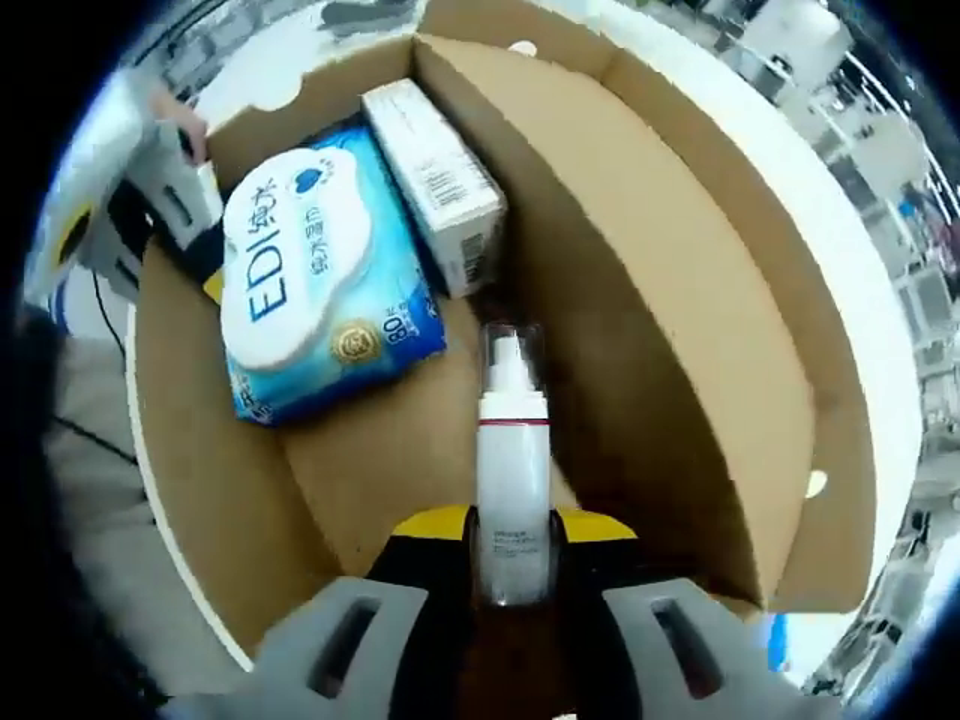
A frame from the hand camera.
Question: I'd like to know the width of the bottle. Report lengths in mm.
Answer: 24

Question: Report the point-to-point distance between the cardboard shoe box at (701, 371) and the bottle at (512, 540). Report lengths in mm.
Answer: 78

Question: Give the depth of the cardboard shoe box at (701, 371) relative to the camera. Report lengths in mm.
Answer: 64

